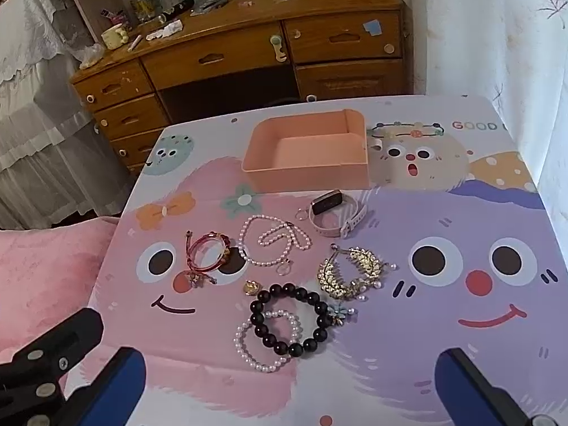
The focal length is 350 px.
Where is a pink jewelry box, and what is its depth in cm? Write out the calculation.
Pixel: (303, 152)
Opposite edges: (245, 156), (366, 148)
Size in the image = √((366 − 245)² + (156 − 148)²) = 121 px
Actual size ≈ 18.5 cm
Distance from the camera = focal length × actual size ÷ size in the image = 350 × 18.5 ÷ 121 = 53.5 cm
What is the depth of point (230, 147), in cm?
58.5
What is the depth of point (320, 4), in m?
0.805
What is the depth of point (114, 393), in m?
0.087
